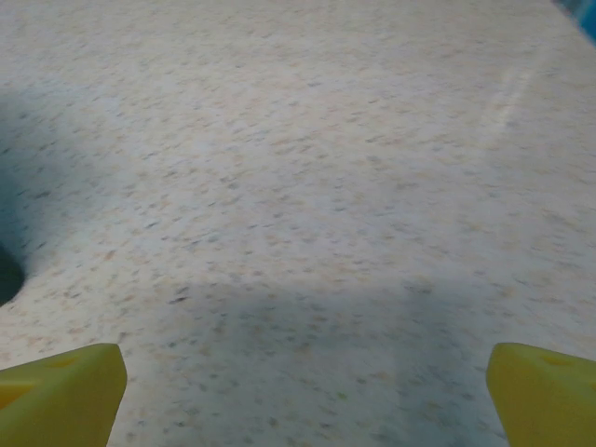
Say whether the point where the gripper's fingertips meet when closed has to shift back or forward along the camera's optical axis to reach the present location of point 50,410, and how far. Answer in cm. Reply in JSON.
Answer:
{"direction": "back", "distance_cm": 2.4}

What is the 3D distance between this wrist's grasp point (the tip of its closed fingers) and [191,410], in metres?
0.071

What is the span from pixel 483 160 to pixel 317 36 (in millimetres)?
171

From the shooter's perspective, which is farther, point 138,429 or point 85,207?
point 85,207

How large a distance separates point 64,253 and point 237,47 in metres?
0.201

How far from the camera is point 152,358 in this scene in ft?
0.488

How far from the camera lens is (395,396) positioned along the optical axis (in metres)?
0.143

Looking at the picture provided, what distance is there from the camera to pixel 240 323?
0.158 metres

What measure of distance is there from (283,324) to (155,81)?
20.0 centimetres

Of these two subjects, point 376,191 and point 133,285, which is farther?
point 376,191

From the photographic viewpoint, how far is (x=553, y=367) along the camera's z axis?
7.5 cm

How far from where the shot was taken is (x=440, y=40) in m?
0.303

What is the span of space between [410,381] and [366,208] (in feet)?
0.292

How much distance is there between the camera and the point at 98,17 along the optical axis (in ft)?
1.004

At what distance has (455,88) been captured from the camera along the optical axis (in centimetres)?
26.4

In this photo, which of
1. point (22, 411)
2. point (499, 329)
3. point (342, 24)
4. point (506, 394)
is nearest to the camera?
point (22, 411)

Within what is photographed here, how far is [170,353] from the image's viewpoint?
15.0 cm

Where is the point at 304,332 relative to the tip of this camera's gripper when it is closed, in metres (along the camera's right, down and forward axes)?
(0.001, 0.011, 0.064)

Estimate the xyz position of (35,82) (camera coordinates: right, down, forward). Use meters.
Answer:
(-0.184, -0.101, 0.251)

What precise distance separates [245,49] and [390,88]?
11.7 cm

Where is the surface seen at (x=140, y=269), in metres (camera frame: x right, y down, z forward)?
(-0.075, 0.020, 0.171)

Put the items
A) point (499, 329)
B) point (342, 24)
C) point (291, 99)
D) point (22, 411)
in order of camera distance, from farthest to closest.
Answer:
point (342, 24), point (291, 99), point (499, 329), point (22, 411)

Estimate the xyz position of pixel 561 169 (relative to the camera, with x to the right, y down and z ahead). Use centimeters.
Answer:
(15.9, -3.5, 21.9)

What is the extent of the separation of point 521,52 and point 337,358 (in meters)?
0.297

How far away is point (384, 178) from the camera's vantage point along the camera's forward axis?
210mm

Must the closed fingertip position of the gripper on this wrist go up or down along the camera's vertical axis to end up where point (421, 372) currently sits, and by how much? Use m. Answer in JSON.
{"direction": "down", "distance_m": 0.025}

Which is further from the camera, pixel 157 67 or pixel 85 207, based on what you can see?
pixel 157 67
